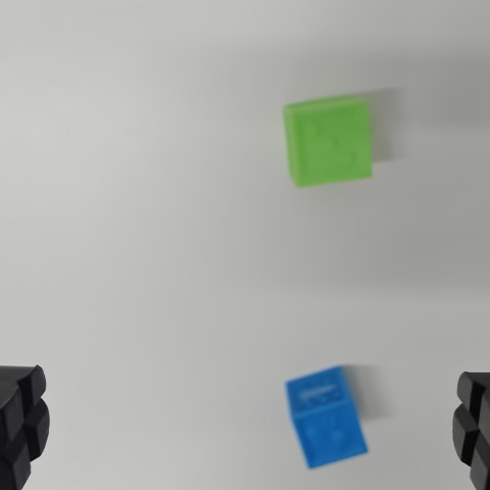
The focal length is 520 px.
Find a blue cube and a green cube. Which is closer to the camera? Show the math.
Blue cube: at (326, 417), depth ≈ 42.2 cm
Green cube: at (329, 140), depth ≈ 36.1 cm
Comparison: 36.1 < 42.2
Answer: green cube
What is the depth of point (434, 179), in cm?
42.0
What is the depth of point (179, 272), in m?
0.437
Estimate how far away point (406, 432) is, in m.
0.490
